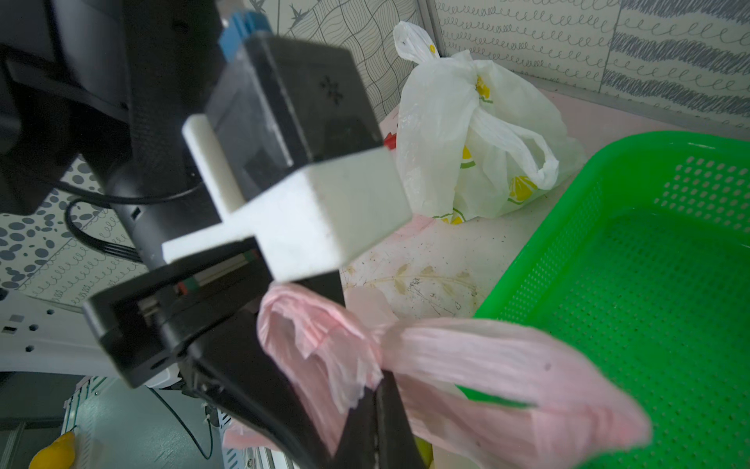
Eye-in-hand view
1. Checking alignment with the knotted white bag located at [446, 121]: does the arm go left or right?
Right.
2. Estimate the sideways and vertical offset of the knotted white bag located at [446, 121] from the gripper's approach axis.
It's 3.5 inches right and 2.2 inches up.
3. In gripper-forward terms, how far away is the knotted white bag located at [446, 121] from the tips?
Around 10.9 inches forward.
